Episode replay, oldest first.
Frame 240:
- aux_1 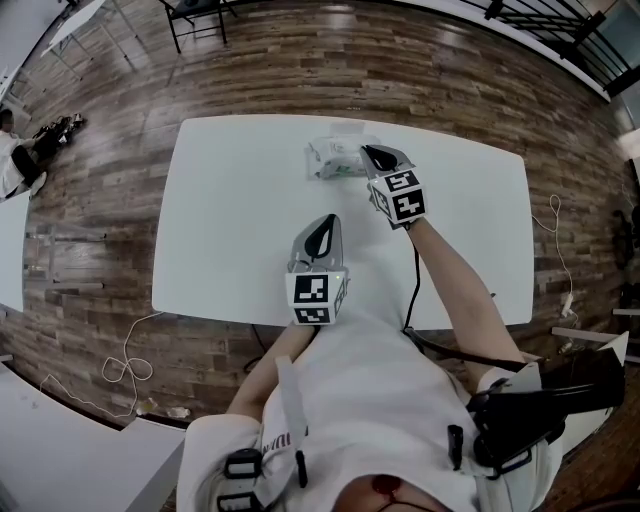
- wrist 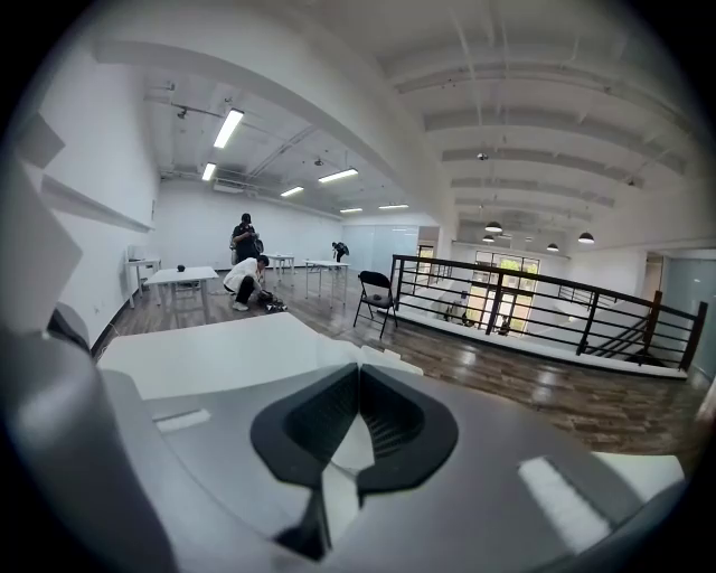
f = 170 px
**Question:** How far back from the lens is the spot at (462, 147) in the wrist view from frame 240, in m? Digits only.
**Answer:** 2.87

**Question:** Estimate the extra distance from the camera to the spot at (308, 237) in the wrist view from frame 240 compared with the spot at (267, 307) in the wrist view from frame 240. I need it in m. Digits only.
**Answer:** 3.55

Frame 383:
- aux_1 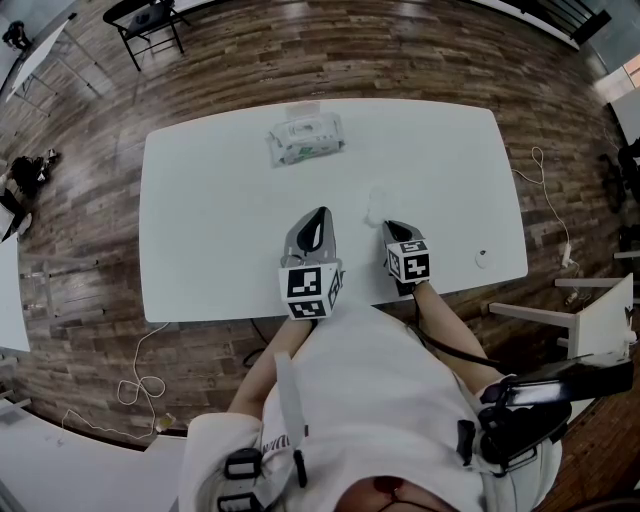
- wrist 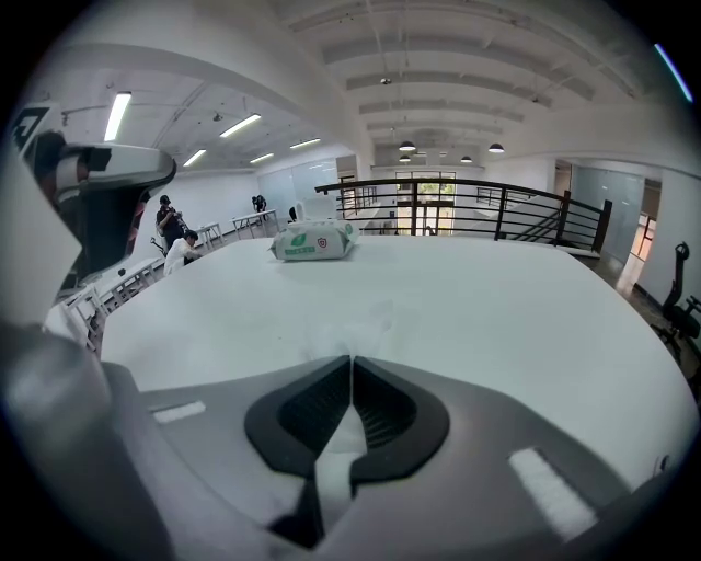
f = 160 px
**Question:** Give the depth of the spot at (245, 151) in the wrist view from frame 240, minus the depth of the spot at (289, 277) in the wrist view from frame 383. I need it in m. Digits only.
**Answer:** 2.68

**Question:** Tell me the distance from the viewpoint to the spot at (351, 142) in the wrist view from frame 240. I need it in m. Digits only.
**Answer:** 1.43

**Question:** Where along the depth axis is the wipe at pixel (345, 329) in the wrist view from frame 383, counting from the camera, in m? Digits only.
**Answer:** 0.16

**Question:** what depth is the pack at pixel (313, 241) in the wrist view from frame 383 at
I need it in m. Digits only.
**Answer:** 0.31

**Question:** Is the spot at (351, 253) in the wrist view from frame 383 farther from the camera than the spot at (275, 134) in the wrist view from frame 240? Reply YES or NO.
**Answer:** NO

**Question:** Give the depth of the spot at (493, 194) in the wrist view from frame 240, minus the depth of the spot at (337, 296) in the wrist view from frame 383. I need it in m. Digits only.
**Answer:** 3.75

